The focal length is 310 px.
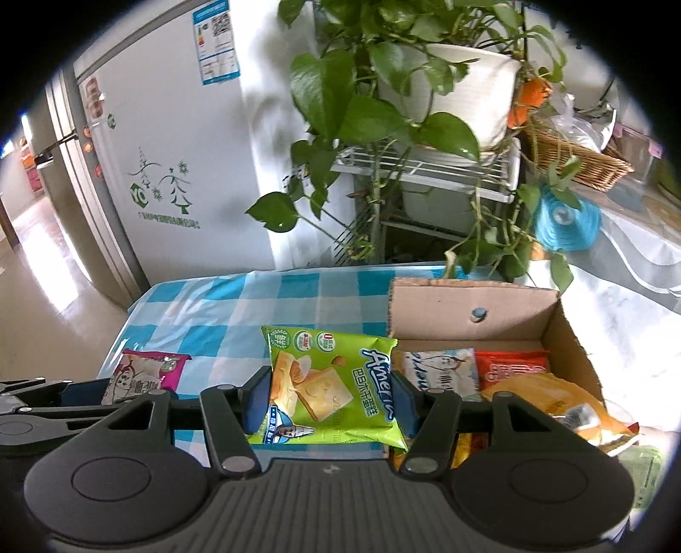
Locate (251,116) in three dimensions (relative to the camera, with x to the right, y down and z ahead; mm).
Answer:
(-93, -205, 326)

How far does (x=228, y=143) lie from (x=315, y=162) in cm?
11.9

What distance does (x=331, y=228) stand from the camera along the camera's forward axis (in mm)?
585

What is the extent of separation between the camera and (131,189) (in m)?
0.540

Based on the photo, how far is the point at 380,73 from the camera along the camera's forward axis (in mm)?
234

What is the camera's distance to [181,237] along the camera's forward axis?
1.790 ft

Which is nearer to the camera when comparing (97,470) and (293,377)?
(97,470)

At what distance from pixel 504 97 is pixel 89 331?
3.826 feet

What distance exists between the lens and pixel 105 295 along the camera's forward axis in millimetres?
926

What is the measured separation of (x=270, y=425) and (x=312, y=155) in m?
0.321

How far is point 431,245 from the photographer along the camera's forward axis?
2.662 feet

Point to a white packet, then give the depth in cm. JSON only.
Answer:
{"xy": [438, 370], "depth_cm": 25.0}

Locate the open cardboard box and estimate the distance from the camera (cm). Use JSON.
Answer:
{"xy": [473, 302], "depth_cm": 29.0}

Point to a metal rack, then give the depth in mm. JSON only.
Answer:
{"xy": [425, 169], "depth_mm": 337}

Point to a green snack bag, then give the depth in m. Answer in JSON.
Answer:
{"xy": [327, 387], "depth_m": 0.133}

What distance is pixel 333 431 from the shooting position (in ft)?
0.400

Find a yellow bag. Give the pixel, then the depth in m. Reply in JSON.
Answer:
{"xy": [549, 403], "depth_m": 0.157}

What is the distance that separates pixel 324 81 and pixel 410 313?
23.1 centimetres

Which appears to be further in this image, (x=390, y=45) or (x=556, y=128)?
(x=556, y=128)

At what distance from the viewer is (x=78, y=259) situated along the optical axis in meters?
1.006

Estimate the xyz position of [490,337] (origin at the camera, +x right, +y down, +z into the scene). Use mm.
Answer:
(173, 51, 311)

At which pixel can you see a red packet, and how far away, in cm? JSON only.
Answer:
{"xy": [510, 368], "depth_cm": 25.0}
